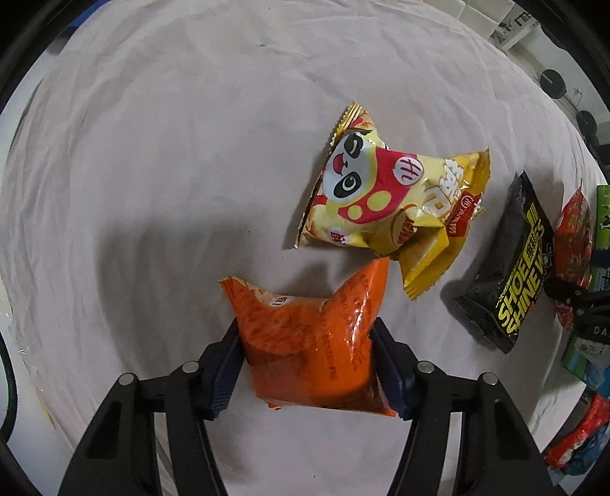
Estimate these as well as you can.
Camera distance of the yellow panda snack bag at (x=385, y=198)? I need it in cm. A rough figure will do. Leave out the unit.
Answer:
9
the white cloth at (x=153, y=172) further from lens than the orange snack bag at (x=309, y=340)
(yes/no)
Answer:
yes
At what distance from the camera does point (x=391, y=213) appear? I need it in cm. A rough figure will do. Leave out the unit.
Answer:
9
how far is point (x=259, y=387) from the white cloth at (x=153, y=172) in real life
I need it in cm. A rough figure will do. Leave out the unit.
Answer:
12
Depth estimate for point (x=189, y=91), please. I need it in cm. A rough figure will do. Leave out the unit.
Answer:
10
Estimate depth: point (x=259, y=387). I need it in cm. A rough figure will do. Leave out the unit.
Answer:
9
